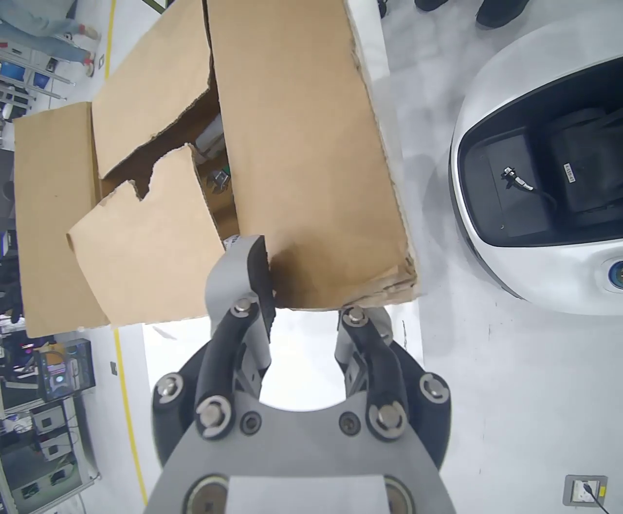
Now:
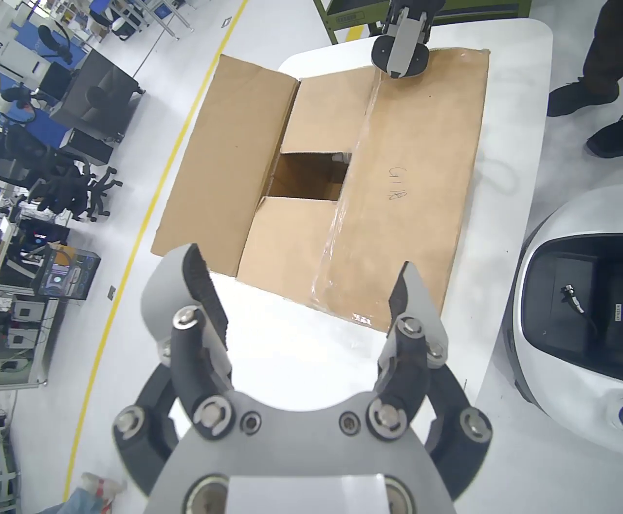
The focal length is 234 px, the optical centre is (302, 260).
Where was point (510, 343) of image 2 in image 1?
[474, 251]
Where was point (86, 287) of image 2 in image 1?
[90, 374]
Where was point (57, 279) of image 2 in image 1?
[59, 379]
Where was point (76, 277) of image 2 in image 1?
[76, 368]
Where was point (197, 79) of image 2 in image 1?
hidden
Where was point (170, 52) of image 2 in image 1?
hidden
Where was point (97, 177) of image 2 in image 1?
hidden
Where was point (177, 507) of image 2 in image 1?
on the gripper
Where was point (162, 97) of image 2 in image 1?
hidden
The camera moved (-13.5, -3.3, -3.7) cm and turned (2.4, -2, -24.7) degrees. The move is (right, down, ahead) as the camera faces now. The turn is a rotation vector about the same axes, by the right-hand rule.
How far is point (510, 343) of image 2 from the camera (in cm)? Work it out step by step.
Same point in image 1: (474, 251)
Lens distortion: too large to triangulate
Depth by eye ≈ 57.9 cm
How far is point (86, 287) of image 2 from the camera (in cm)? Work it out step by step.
Same point in image 1: (90, 374)
Lens distortion: too large to triangulate
Depth by eye ≈ 230.1 cm
